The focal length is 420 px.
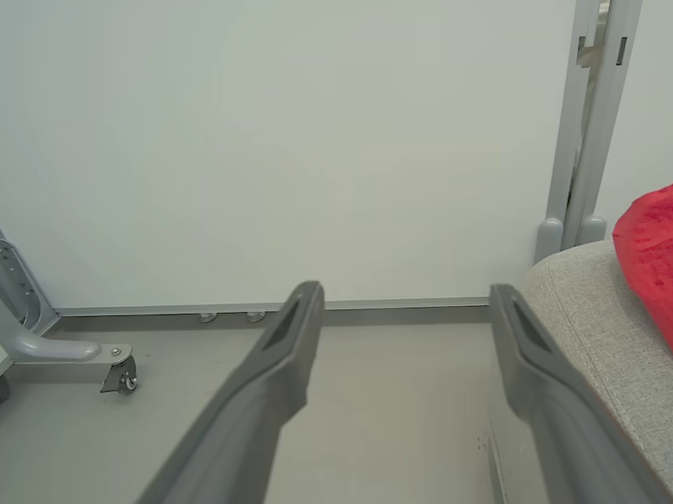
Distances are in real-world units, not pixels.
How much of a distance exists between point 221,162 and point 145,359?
0.44 meters

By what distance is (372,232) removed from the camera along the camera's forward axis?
656mm

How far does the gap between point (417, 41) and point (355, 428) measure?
0.53m

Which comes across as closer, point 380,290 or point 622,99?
point 622,99

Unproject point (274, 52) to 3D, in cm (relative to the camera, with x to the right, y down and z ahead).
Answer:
(-7.5, -24.7, 57.0)

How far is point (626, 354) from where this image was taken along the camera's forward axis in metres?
0.24

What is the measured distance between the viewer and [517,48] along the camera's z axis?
50.6 cm

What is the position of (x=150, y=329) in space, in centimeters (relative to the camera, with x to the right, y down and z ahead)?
(-39.6, 16.7, 95.7)

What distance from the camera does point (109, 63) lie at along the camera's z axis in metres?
0.62

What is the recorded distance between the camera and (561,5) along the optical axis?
1.564 feet

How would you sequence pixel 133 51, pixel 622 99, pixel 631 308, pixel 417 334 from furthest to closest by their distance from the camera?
1. pixel 417 334
2. pixel 133 51
3. pixel 622 99
4. pixel 631 308

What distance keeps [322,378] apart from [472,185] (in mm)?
397

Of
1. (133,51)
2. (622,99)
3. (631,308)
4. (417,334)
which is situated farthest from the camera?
(417,334)

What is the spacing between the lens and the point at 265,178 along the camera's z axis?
0.65m

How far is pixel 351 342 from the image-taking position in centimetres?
79.1

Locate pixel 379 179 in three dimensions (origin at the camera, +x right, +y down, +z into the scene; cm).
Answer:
(6.1, -10.2, 61.7)

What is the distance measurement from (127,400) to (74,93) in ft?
1.60

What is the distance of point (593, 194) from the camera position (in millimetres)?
535

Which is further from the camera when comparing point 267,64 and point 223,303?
point 223,303

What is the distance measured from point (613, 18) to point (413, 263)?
394 millimetres

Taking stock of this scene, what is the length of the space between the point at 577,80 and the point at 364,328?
53.1cm

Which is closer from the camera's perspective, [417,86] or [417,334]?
[417,86]

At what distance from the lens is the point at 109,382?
76.3cm
